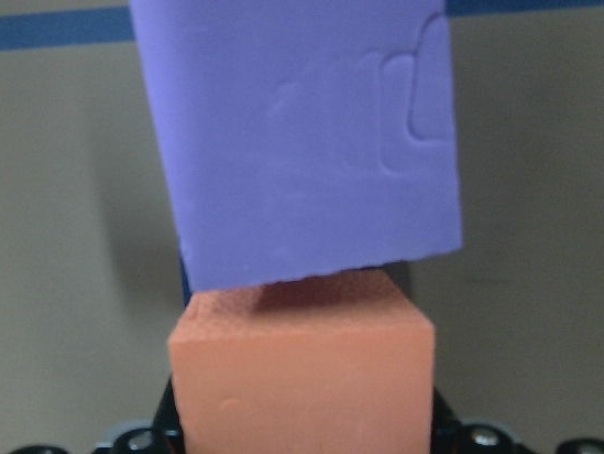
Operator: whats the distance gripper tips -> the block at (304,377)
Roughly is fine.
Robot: 2 inches
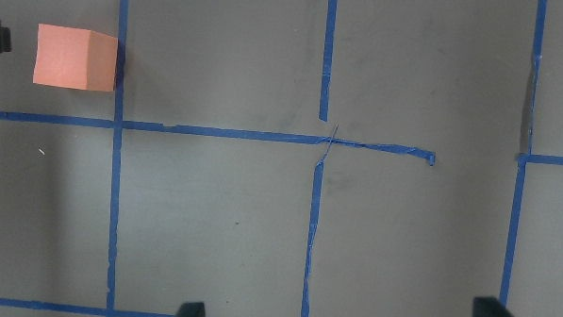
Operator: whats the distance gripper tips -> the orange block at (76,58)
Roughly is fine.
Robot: 16 inches
